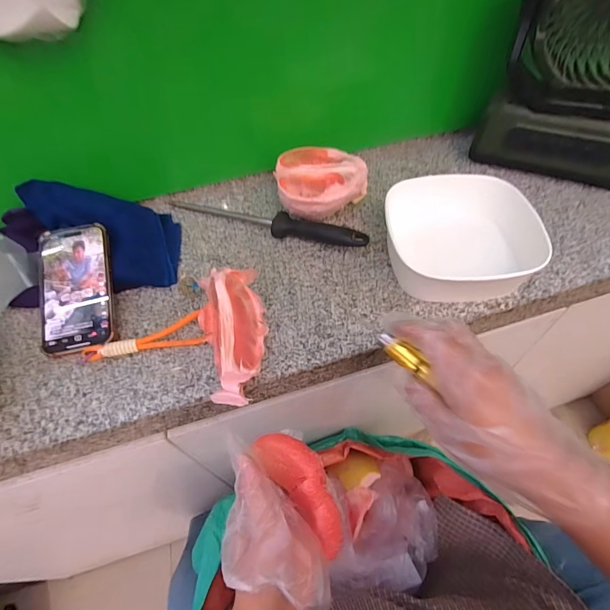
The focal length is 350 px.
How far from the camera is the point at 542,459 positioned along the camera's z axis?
0.22 metres

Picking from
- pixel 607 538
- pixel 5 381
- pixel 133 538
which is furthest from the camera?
pixel 133 538

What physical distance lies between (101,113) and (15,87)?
0.14 metres

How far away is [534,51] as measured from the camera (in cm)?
41.3

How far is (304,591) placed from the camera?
9.55 inches

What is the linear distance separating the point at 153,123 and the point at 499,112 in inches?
26.51

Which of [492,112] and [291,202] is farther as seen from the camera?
[492,112]

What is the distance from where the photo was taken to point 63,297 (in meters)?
0.39

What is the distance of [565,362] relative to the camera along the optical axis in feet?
3.57

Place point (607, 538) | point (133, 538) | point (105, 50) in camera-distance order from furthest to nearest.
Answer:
point (133, 538)
point (105, 50)
point (607, 538)

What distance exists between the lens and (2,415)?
1.125 ft

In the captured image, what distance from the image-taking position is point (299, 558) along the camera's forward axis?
0.817 feet

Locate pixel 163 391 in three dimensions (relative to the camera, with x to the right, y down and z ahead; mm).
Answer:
(-141, 86, 352)

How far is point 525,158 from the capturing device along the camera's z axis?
1.609ft

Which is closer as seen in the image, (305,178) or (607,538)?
(607,538)

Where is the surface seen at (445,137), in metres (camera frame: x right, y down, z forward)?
(0.230, -0.274, 0.580)

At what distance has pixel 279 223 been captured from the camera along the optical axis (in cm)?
44.5

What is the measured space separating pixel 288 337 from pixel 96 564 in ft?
3.32

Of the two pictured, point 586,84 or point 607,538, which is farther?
point 586,84

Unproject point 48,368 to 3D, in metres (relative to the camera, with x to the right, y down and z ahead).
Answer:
(-0.269, 0.067, 0.371)

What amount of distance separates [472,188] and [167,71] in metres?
0.71

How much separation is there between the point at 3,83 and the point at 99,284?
453 millimetres

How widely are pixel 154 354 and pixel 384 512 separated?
16.95 inches
